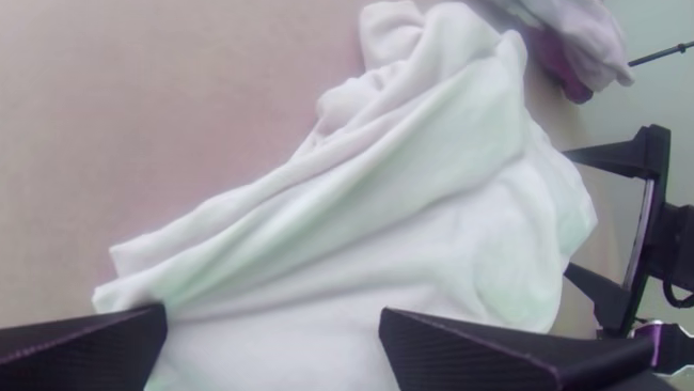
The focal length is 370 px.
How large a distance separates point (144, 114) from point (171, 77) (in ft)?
0.06

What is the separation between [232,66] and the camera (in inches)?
5.48

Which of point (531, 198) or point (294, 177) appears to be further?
point (531, 198)

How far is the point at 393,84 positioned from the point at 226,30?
74 millimetres

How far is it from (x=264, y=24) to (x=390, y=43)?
6.6cm

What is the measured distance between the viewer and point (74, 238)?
93 mm

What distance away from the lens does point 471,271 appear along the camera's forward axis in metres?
0.16

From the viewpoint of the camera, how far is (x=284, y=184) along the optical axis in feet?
0.38

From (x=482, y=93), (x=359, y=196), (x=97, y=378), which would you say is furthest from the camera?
(x=482, y=93)

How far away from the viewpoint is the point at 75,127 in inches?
3.88

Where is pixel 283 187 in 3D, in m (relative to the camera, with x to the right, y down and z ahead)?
(-0.020, -0.003, 0.117)

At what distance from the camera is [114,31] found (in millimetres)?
111

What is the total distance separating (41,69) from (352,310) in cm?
14.6

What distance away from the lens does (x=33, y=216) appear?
86mm

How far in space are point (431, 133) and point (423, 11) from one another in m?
0.13

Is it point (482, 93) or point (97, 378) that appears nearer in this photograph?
point (97, 378)

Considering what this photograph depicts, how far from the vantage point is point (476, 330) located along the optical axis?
7.4 centimetres

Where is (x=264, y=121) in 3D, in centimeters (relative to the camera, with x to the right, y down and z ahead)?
(-3.2, -3.0, 14.3)

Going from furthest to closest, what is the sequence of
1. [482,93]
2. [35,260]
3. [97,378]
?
[482,93], [35,260], [97,378]

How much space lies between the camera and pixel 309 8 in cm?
17.1

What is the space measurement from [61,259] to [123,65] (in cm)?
7.4

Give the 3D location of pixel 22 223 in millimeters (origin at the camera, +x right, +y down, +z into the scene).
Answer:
(-101, 7, 83)

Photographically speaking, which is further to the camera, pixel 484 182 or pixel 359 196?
pixel 484 182
